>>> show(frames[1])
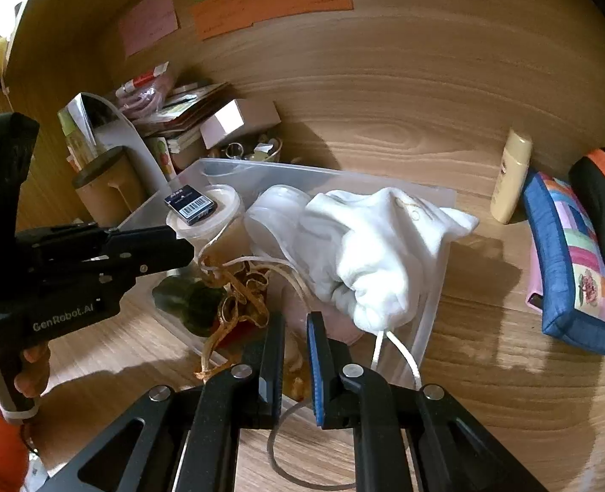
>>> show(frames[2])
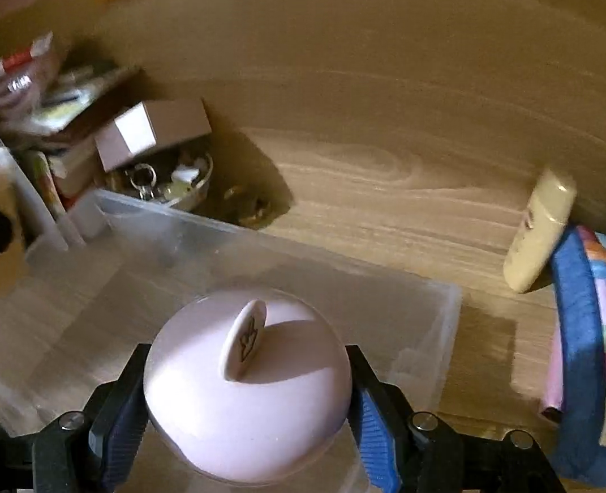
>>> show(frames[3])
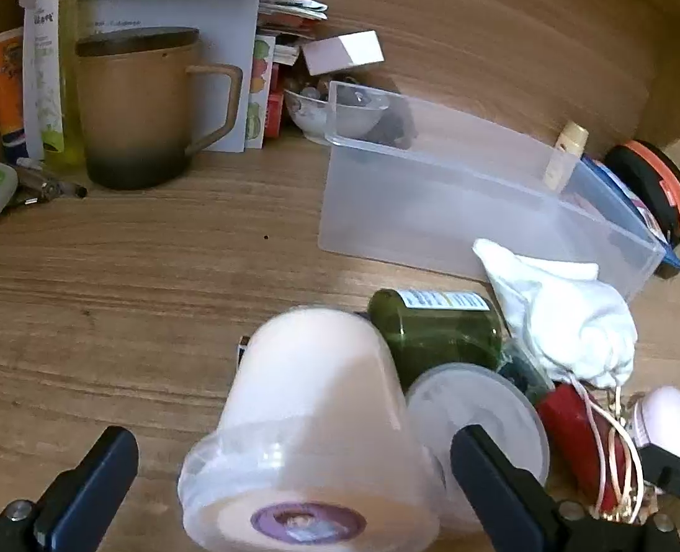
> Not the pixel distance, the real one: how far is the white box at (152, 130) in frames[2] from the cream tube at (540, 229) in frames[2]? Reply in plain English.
Between the white box at (152, 130) in frames[2] and the cream tube at (540, 229) in frames[2], the distance is 28.2 centimetres.
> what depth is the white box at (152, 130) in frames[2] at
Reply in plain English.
Along the camera's viewing axis, the white box at (152, 130) in frames[2] is 22.2 centimetres out.
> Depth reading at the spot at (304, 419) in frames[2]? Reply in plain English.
The camera sees the spot at (304, 419) in frames[2] at a depth of 8.0 centimetres.
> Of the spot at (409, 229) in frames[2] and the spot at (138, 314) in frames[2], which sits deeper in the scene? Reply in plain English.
Of the spot at (409, 229) in frames[2] and the spot at (138, 314) in frames[2], the one sitting further away is the spot at (409, 229) in frames[2].
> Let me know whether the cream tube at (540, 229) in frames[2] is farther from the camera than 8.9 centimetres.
yes
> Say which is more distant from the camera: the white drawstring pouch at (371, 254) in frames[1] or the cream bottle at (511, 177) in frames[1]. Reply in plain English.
Between the white drawstring pouch at (371, 254) in frames[1] and the cream bottle at (511, 177) in frames[1], the object deeper in the scene is the cream bottle.
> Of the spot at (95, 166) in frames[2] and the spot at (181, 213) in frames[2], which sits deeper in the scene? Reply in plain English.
Comparing the spot at (95, 166) in frames[2] with the spot at (181, 213) in frames[2], the object at greater depth is the spot at (95, 166) in frames[2].
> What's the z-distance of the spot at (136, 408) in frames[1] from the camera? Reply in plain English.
The spot at (136, 408) in frames[1] sits 5.2 centimetres from the camera.
